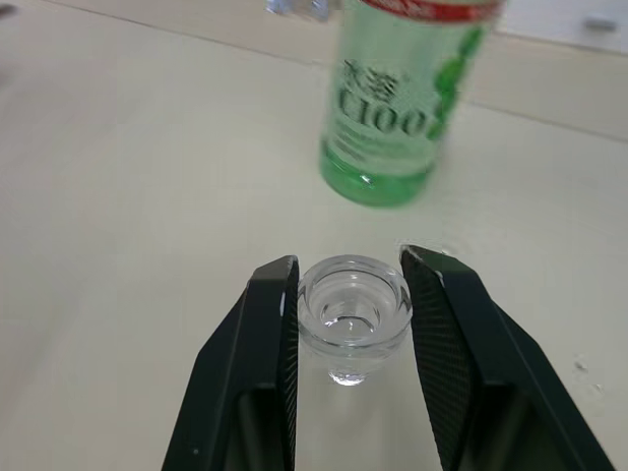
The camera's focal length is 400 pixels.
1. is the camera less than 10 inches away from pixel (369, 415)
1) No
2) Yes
2
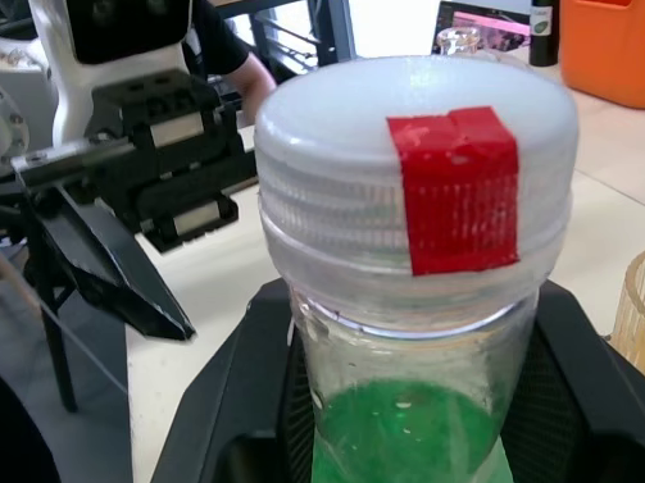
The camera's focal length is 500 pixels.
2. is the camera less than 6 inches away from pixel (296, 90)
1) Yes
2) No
1
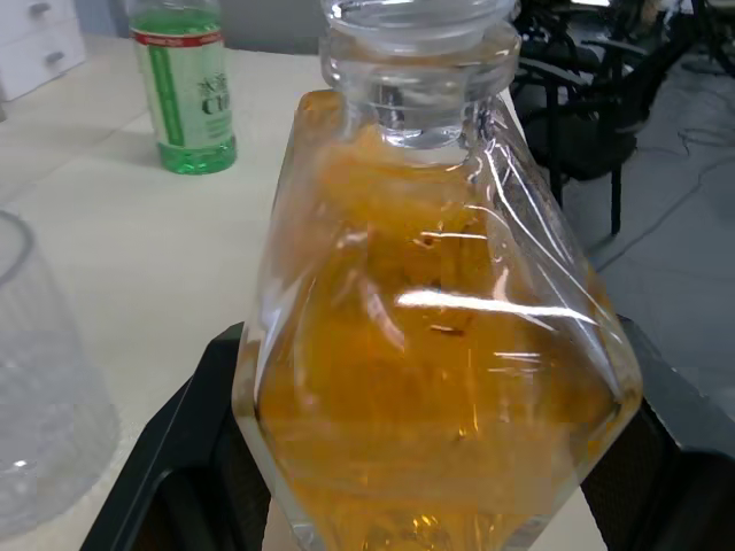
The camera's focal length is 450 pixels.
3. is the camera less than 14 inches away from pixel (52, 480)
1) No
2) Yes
2
